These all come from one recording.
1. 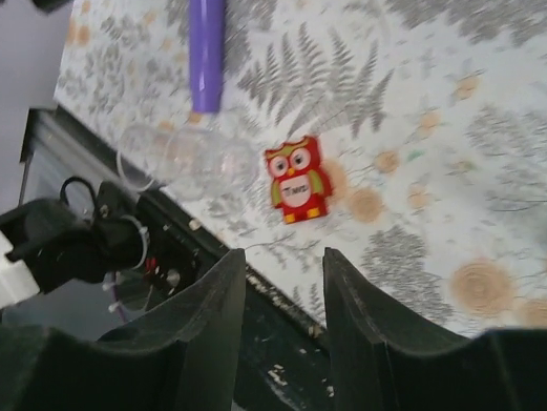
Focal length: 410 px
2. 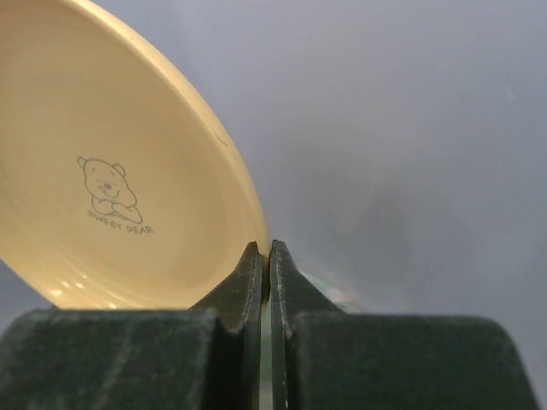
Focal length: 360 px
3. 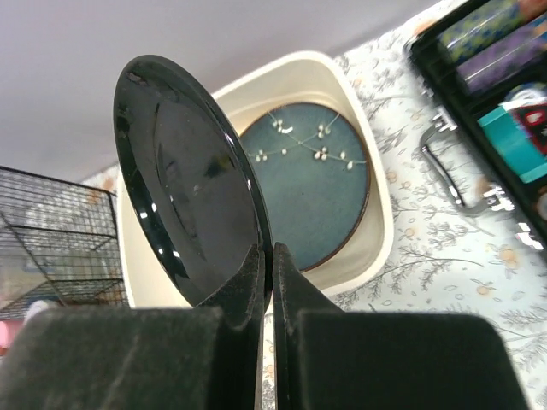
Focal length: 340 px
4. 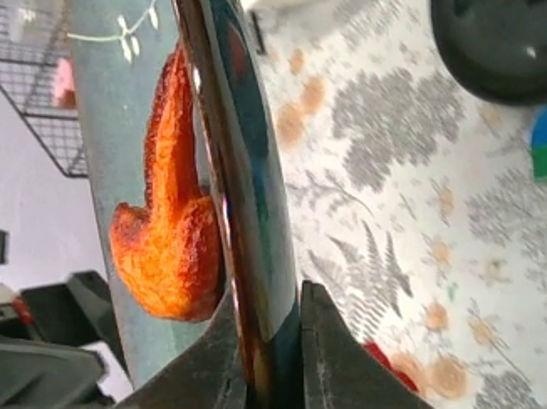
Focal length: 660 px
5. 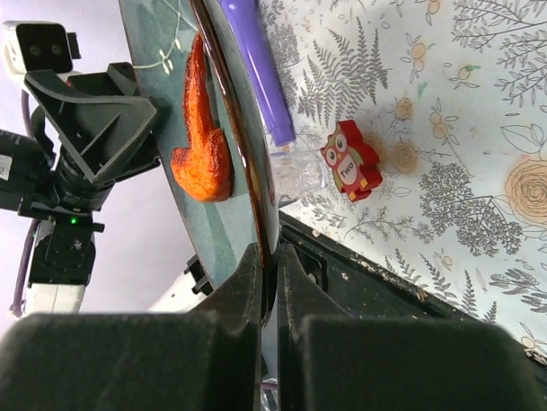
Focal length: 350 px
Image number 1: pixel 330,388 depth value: 37.2 cm
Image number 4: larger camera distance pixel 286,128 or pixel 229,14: Pixel 286,128
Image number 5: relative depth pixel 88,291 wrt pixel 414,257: 41.3 cm
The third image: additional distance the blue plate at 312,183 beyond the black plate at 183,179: 20.4 cm
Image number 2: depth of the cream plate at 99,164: 17.1 cm
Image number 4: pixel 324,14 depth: 53.0 cm
